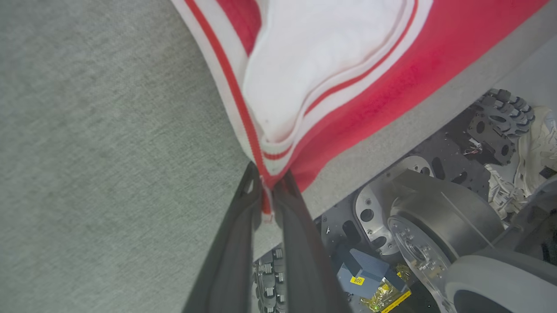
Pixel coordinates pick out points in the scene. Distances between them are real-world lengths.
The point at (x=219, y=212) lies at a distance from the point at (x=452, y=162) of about 473 mm.
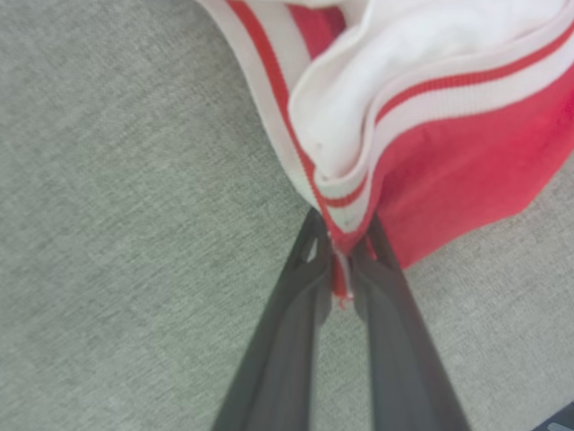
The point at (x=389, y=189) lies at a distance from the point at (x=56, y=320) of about 117 mm.
